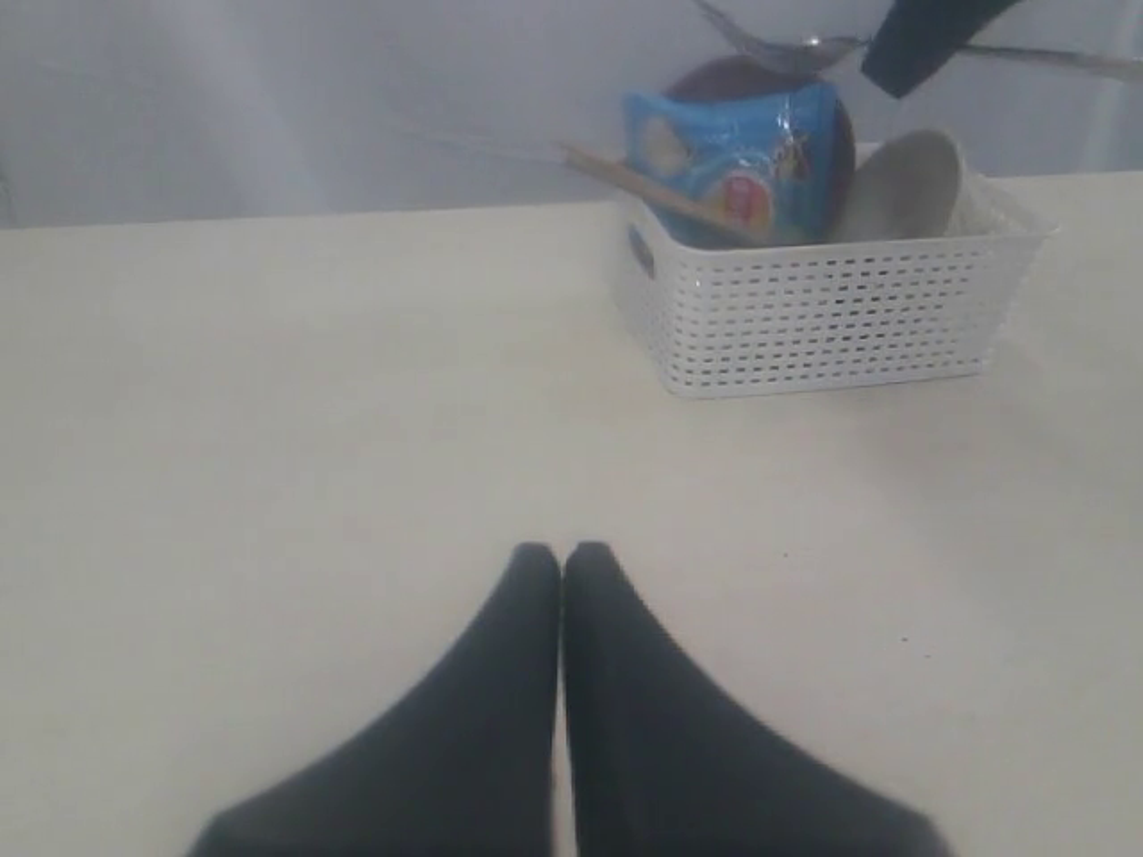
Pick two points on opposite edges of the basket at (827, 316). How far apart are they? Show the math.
Actual size: about 22.6 cm
Edge pixels: (616, 301), (1026, 276)
Size in pixels = sqrt((1026 - 616)^2 + (301 - 276)^2) = 411 px
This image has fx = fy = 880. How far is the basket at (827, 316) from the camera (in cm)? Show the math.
Depth = focal length * actual size / size in pixels = 880 * 22.6 / 411 = 48.4 cm
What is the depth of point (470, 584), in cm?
35.3
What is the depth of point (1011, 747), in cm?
30.4
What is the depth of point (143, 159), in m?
0.653
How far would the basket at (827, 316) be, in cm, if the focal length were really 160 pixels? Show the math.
Depth = focal length * actual size / size in pixels = 160 * 22.6 / 411 = 8.8 cm
